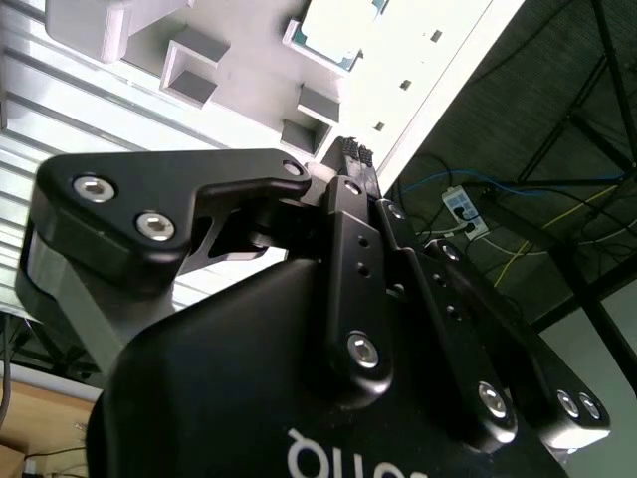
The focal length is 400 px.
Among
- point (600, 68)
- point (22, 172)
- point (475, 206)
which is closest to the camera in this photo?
point (22, 172)

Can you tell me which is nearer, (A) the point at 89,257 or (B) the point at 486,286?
(A) the point at 89,257

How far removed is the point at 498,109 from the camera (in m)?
1.131

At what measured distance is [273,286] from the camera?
0.084 m

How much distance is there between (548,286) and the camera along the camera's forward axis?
61.36 inches

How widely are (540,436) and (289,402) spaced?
68 millimetres

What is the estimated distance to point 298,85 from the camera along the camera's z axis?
0.311 metres

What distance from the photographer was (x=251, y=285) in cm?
8.2

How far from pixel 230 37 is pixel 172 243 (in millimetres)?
265

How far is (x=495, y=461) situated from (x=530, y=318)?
1.867 m

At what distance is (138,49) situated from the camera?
0.302 m

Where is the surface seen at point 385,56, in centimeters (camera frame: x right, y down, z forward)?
(5.2, -13.7, 29.7)

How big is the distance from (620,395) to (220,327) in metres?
1.698

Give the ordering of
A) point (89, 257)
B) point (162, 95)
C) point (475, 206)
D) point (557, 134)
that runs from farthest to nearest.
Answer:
point (475, 206) → point (557, 134) → point (162, 95) → point (89, 257)

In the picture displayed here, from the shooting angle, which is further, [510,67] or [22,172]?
[510,67]

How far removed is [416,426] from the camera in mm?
72

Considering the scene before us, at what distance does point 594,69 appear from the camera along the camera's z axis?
1043 millimetres

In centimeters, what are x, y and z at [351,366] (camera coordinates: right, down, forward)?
(0.6, 2.2, 6.6)

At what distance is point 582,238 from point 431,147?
0.676 meters

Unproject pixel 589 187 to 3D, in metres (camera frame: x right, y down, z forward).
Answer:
(0.891, -0.163, 1.272)

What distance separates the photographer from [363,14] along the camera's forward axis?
26.2cm

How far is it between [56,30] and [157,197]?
135 mm

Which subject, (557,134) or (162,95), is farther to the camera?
(557,134)
